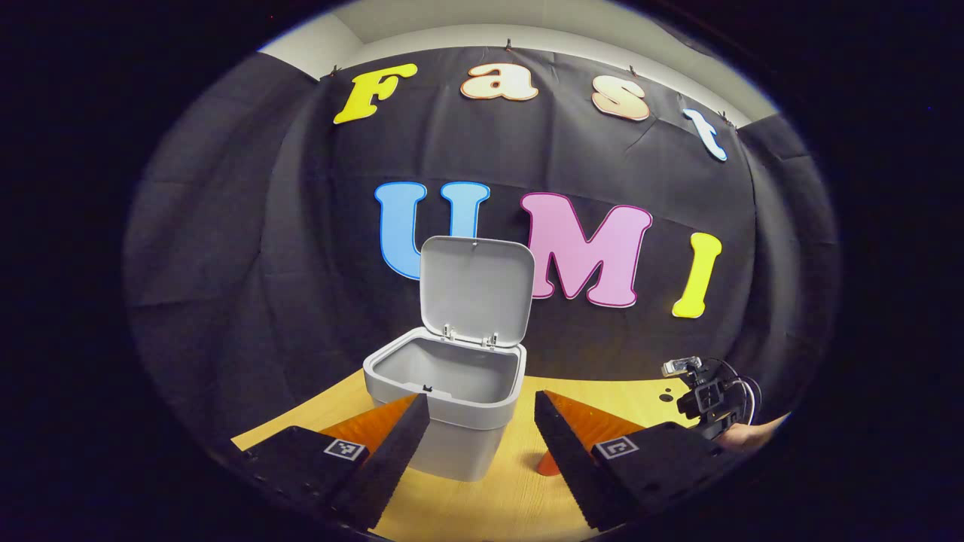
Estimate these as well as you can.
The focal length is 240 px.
[request] Quick check: how far is the grey bin at (x=443, y=362) from the lid at (x=477, y=269) (centimetres)? Roughly is fine. Tell me briefly.
[reply] Around 23 centimeters, point to point.
[request] For my lab report, what is the width of the lid (centimetres)? Roughly is fine. Tell me briefly.
[reply] 19 centimeters
[request] So which is further, the lid or the grey bin? Answer in a sentence.
[reply] I'd go with the grey bin.
